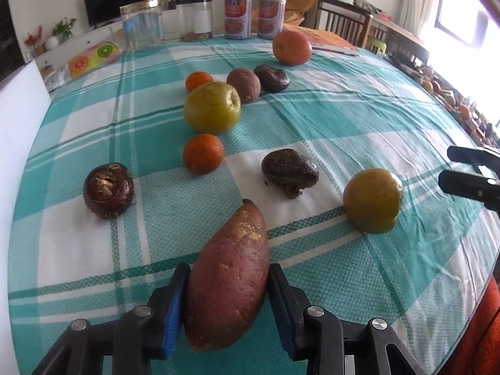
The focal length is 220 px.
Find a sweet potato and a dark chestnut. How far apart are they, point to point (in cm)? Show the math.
Sweet potato: at (226, 281), depth ≈ 9.4 cm
Dark chestnut: at (107, 187), depth ≈ 14.1 cm
Offset across the image ≈ 9.8 cm
Depth offset = 14.1 − 9.4 = 4.7 cm
Distance = √(offset across the image² + depth offset²) = √(9.8² + 4.7²) = 10.9 cm
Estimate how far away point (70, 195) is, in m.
0.163
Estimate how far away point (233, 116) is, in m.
0.177
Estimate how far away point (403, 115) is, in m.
0.261
